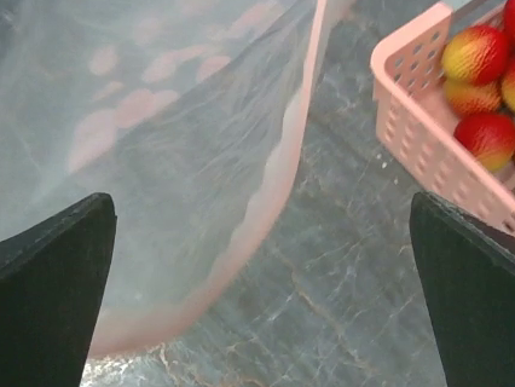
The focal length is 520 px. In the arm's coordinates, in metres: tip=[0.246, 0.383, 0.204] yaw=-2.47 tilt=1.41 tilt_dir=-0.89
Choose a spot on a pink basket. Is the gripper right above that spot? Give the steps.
Pink basket: at (434, 136)
Going straight down, the gripper lands at: (284, 328)
Gap right in the image ≈ 0.083 m
Gap up in the image ≈ 0.080 m
Image right, in the arm's axes = (cos(yaw), sin(yaw)) = (cos(-2.47), sin(-2.47)) = (-0.783, -0.622)
Image up, in the arm's axes = (-sin(yaw), cos(yaw)) = (0.622, -0.783)
Move = gap right · image right + gap up · image up = 0.083 · (-0.783, -0.622) + 0.080 · (0.622, -0.783) = (-0.015, -0.114) m
Goal = tip + move = (0.246, 0.383) + (-0.015, -0.114) = (0.231, 0.269) m
Length of the move = √((-0.015)² + (-0.114)²) = 0.115 m
Lined up (within 0.02 m)? 0.115 ≥ 0.02, so no
